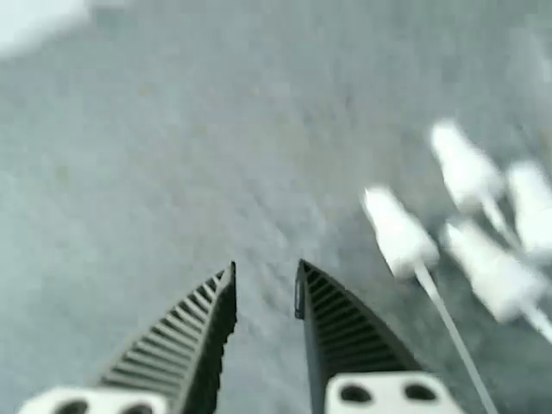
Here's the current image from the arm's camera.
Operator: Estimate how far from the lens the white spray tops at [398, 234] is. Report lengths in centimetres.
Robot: Around 17.8 centimetres.
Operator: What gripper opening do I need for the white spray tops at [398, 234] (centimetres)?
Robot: Close to 2.0 centimetres.
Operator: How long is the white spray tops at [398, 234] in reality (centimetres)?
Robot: It measures roughly 4.2 centimetres.
